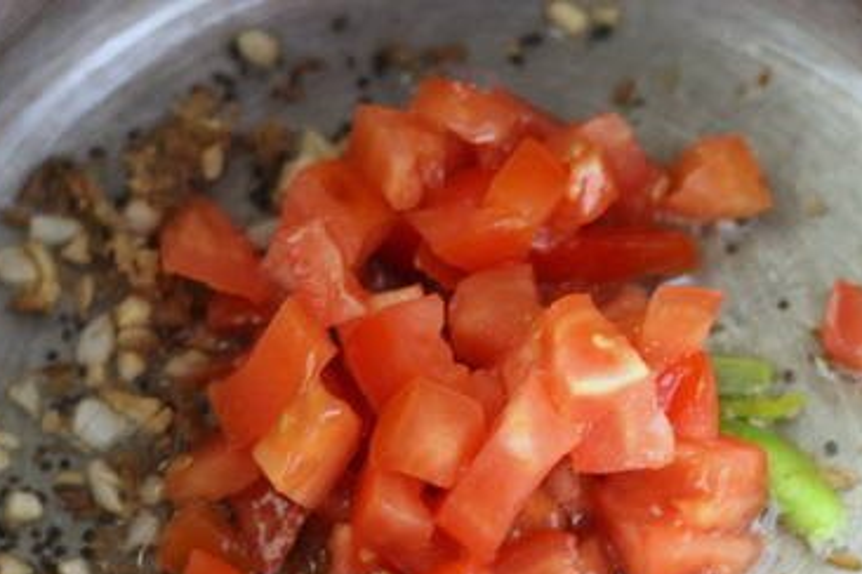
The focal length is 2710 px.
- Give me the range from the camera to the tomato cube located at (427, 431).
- about 32.0 centimeters
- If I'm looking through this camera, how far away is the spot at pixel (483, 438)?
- about 32.3 centimeters
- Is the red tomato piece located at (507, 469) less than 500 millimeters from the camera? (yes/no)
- yes
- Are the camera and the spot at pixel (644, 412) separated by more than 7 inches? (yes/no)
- yes
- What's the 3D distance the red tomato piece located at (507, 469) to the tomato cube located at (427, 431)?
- about 1.0 centimeters
